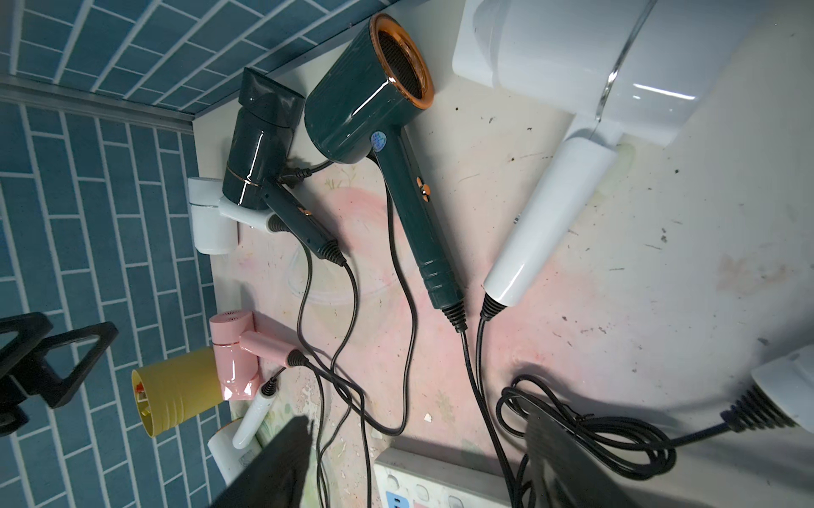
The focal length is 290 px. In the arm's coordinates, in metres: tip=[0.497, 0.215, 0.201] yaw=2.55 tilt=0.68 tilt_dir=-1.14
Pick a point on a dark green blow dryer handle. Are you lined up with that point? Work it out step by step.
Dark green blow dryer handle: at (397, 159)
Going straight down, the gripper lands at: (534, 301)
Error right in the picture ≈ -0.114 m
Error up in the picture ≈ 0.114 m
Picture right, in the arm's axes = (cos(yaw), sin(yaw)) = (cos(2.55), sin(2.55)) = (-0.830, 0.558)
Picture up, in the arm's axes = (-sin(yaw), cos(yaw)) = (-0.558, -0.830)
Move = error right × picture right + error up × picture up = -0.114 × (-0.830, 0.558) + 0.114 × (-0.558, -0.830) = (0.031, -0.158) m
Target = tip + move = (0.497, 0.215) + (0.031, -0.158) = (0.528, 0.057) m
Length of the move = √(0.031² + (-0.158)²) = 0.161 m
Lined up (within 0.02 m)? 0.161 ≥ 0.02, so no
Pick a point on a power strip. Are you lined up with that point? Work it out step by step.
Power strip: at (419, 482)
Going straight down, the gripper lands at: (534, 301)
Error right in the picture ≈ -0.098 m
Error up in the picture ≈ -0.196 m
Picture right, in the arm's axes = (cos(yaw), sin(yaw)) = (cos(2.55), sin(2.55)) = (-0.830, 0.558)
Picture up, in the arm's axes = (-sin(yaw), cos(yaw)) = (-0.558, -0.830)
Move = error right × picture right + error up × picture up = -0.098 × (-0.830, 0.558) + (-0.196) × (-0.558, -0.830) = (0.191, 0.108) m
Target = tip + move = (0.497, 0.215) + (0.191, 0.108) = (0.688, 0.323) m
Length of the move = √(0.191² + 0.108²) = 0.219 m
Lined up (within 0.02 m)? 0.219 ≥ 0.02, so no
